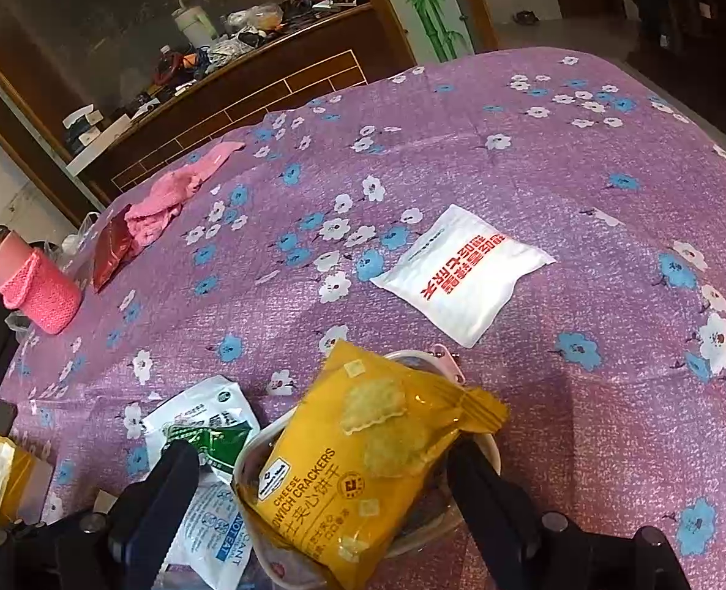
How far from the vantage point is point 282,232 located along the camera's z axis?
293mm

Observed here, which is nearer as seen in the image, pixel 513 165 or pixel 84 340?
pixel 513 165

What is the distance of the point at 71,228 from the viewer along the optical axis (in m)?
1.416

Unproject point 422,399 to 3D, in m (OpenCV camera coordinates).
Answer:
(0.018, 0.030, 0.107)

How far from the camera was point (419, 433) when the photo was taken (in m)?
0.100

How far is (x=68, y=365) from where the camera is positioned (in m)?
0.312

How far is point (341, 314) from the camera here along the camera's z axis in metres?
0.210

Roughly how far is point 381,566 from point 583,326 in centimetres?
13.4

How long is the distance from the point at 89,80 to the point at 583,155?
5.235ft

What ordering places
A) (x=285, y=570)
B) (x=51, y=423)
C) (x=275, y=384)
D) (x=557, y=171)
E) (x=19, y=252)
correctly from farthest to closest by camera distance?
(x=19, y=252)
(x=51, y=423)
(x=557, y=171)
(x=275, y=384)
(x=285, y=570)

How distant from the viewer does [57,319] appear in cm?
36.3

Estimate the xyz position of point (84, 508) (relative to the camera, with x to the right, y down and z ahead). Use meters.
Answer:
(-0.188, 0.141, 0.171)

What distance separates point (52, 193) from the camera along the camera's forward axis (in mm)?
1171

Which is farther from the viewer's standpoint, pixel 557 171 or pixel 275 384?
pixel 557 171

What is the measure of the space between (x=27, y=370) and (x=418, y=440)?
525 millimetres

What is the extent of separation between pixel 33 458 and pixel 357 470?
0.304 metres

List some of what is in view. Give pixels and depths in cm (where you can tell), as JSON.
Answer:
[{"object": "yellow cracker bag", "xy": [356, 462], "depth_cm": 9.6}, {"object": "clear bowl", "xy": [454, 517]}]

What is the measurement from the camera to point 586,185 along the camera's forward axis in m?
0.209
